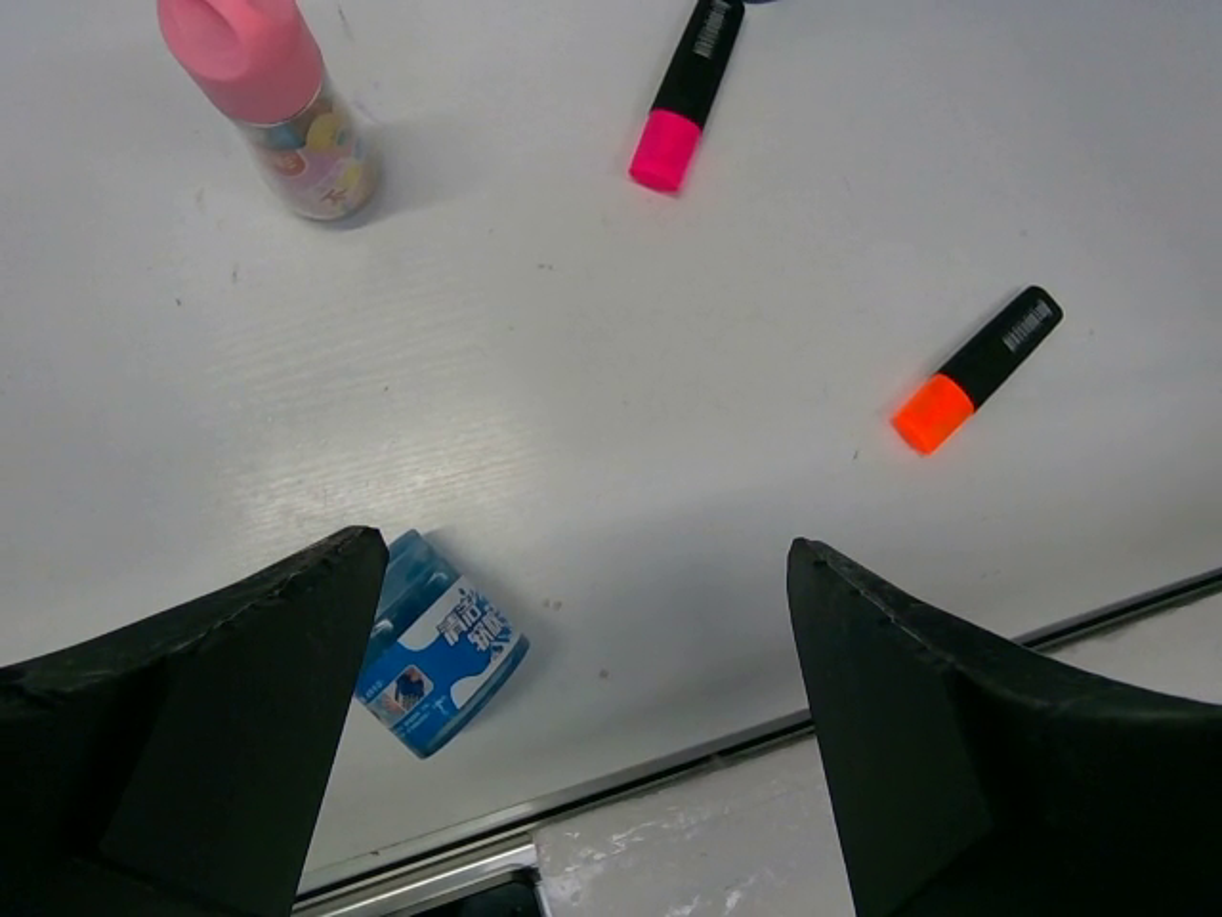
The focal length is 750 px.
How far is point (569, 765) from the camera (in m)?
0.345
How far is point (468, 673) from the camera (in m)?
0.284
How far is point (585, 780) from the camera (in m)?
0.345
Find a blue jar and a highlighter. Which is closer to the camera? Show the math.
Blue jar: pixel (443, 648), depth ≈ 28.3 cm
Highlighter: pixel (974, 373), depth ≈ 36.2 cm
Depths: 28.3 < 36.2
Closer: blue jar
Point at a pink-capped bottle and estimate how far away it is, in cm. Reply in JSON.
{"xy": [252, 56], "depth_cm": 22.9}
